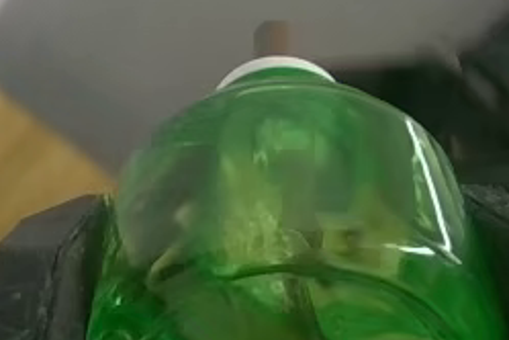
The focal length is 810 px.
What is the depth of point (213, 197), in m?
0.09
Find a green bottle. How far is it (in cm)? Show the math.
Pixel: (295, 324)
Opposite edges: (101, 277), (487, 277)
Size in pixels = 487 - 101 = 386 px
Real size ~ 4.0 cm
Depth = focal length * real size / size in pixels = 810 * 4.0 / 386 = 8.4 cm
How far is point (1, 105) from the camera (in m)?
0.54
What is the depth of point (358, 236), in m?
0.08
